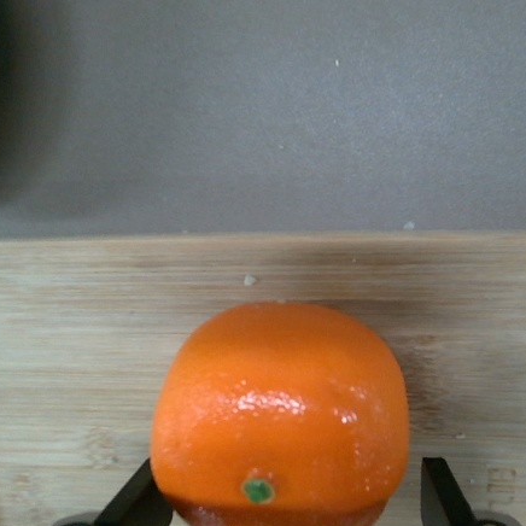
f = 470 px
<question>how far sideways is the wooden cutting board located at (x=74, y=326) from the tool tip
Answer in m. No need to be exact.</question>
<answer>left: 0.08</answer>
<question>In the wrist camera image, what side-to-side and up-down translation aligns the tool tip with the orange? Answer in m. No need to be exact.</question>
<answer>left: 0.00 / up: 0.03</answer>
<question>Determine if the end effector, advanced 0.03 meters along its pointing direction, would still be short of the wooden cutting board.</question>
<answer>no</answer>
